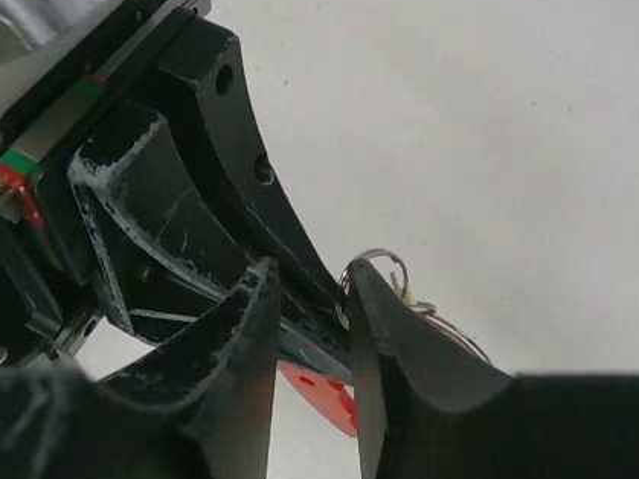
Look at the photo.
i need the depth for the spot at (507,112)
46.5 cm
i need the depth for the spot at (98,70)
13.3 cm
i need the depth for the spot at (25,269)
15.7 cm
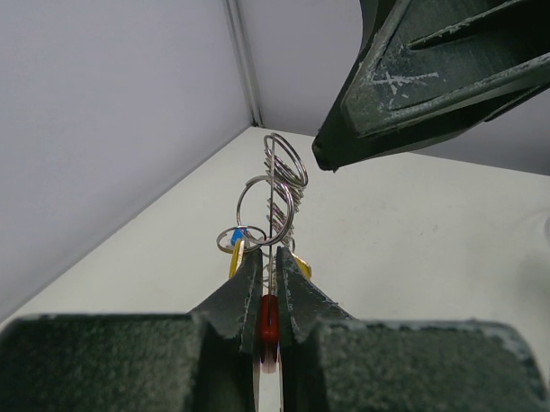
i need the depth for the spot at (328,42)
75.1 cm
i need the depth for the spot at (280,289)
9.9 cm
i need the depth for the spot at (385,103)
11.1 cm
